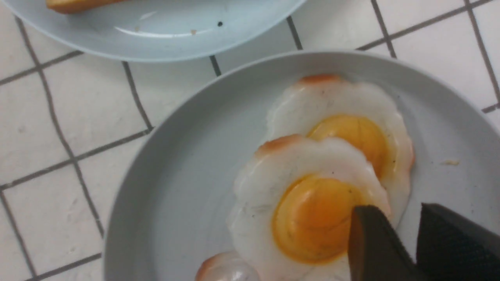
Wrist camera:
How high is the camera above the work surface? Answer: It's 17.2 centimeters up.
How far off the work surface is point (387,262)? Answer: It's 8.6 centimeters up.
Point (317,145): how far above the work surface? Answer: Its height is 1.6 centimeters.
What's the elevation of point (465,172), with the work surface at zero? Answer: Its height is 0.0 centimeters.
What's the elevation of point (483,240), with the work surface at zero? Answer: It's 7.7 centimeters up.
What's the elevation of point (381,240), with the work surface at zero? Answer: Its height is 7.8 centimeters.
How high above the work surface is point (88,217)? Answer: Its height is 0.0 centimeters.
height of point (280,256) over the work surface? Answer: Its height is 1.8 centimeters.
